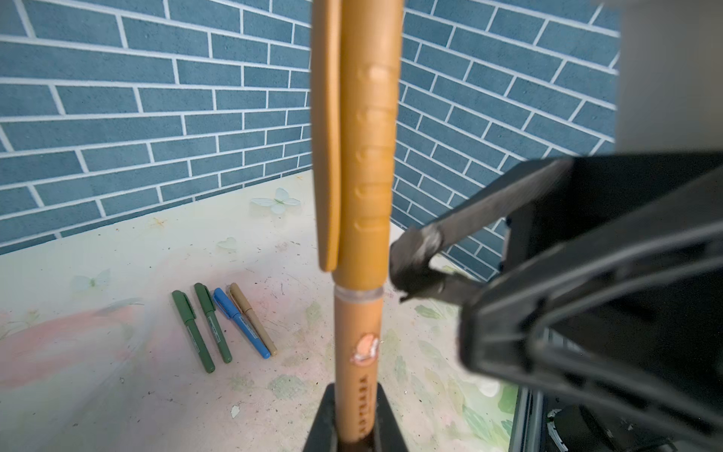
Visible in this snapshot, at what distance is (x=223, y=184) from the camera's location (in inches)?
23.78

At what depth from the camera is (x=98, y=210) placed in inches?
17.34

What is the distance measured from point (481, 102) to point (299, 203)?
0.473 m

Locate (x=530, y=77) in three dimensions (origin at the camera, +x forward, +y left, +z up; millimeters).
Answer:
(491, -345, 307)

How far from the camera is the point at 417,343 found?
44.7 cm

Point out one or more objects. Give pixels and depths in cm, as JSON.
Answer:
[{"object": "amber cap", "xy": [367, 156], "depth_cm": 4.8}]

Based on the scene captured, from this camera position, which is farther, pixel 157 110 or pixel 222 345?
pixel 157 110

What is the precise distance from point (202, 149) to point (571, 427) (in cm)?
77.8

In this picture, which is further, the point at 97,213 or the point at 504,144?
the point at 504,144

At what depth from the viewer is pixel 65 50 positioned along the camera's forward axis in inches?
12.81

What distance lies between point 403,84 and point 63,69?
0.609m

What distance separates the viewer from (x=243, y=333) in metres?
0.381

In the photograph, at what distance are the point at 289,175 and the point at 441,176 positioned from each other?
0.428m

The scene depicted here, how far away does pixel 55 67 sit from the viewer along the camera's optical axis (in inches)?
12.84

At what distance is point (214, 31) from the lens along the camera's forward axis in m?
0.436

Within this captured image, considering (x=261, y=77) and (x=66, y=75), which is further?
(x=261, y=77)

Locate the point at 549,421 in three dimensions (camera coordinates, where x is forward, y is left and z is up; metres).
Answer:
(0.394, -0.310, -0.253)

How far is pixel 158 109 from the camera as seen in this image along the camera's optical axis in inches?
17.01
